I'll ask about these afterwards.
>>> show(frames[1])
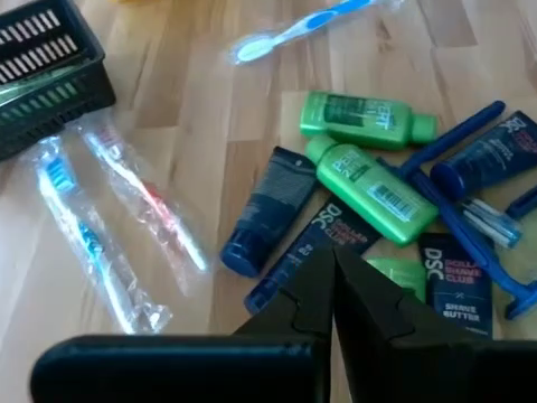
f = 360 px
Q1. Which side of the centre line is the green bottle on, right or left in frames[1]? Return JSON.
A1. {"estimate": "right"}

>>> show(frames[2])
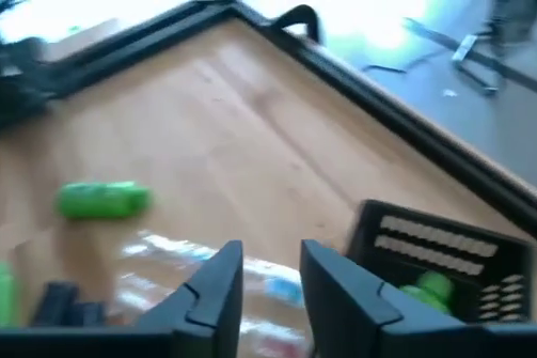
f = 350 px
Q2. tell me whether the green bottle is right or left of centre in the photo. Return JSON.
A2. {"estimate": "left"}

